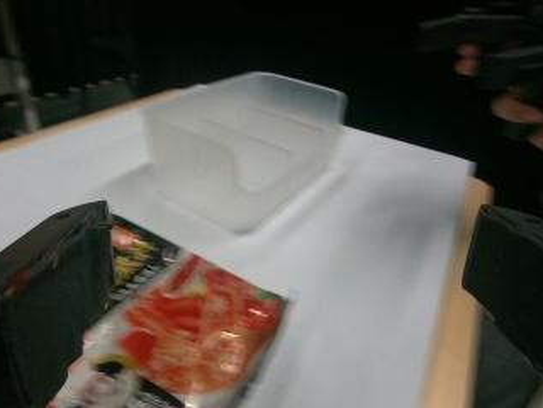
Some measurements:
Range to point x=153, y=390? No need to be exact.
Roughly 7 inches.
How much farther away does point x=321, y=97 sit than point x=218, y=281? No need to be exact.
That's about 9 inches.
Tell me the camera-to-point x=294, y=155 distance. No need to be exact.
That's 15 inches.
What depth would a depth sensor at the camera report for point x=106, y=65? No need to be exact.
Somewhere near 100 inches.
